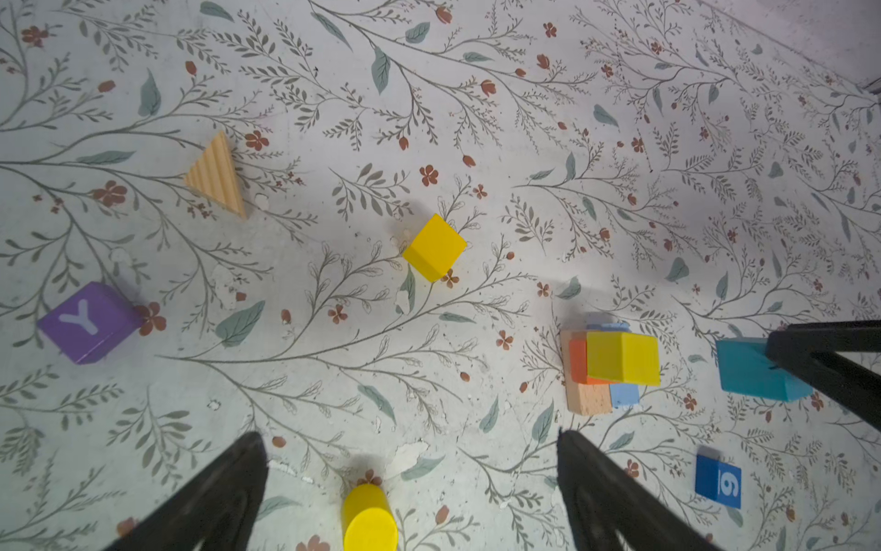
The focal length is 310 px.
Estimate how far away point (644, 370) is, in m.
0.199
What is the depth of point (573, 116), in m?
0.305
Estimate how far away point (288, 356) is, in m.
0.201
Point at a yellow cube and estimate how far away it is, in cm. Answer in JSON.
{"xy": [622, 354], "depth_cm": 19.7}
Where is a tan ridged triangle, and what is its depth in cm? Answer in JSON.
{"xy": [209, 178], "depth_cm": 19.4}
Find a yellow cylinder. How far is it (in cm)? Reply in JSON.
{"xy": [368, 521], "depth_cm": 17.0}
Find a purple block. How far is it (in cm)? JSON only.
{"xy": [96, 318], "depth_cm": 16.7}
